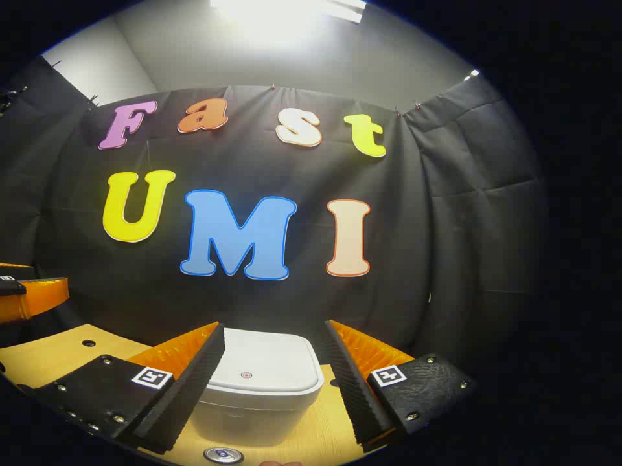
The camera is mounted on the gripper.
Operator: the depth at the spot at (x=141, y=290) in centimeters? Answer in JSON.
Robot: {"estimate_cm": 50.4}
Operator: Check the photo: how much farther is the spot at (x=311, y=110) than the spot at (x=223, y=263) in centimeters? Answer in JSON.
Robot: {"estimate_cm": 14.9}
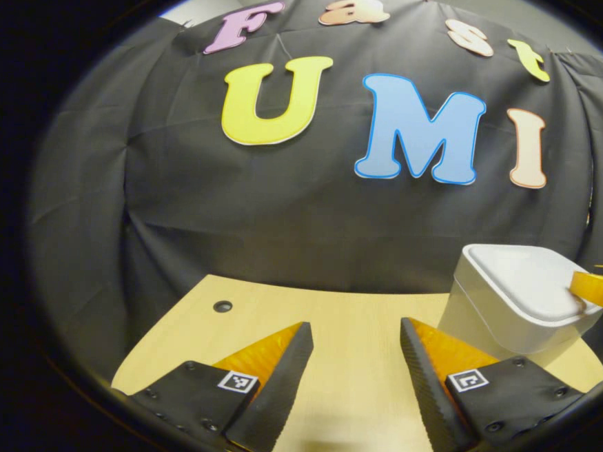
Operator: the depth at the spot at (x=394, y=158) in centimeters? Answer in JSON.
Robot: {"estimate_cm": 51.0}
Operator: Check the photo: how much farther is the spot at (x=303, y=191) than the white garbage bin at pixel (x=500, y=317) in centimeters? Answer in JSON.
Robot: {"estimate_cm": 44.7}
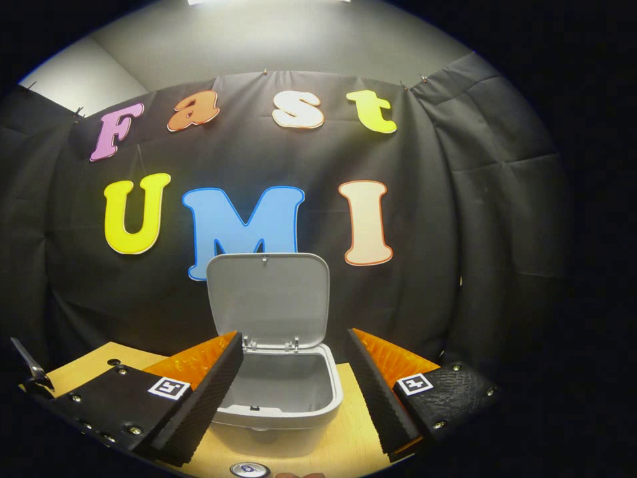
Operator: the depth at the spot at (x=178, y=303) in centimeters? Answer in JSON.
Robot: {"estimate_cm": 53.8}
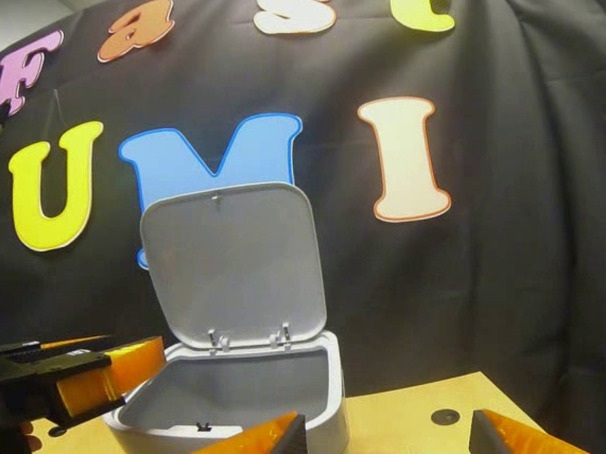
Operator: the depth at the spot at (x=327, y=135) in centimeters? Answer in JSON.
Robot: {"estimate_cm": 64.7}
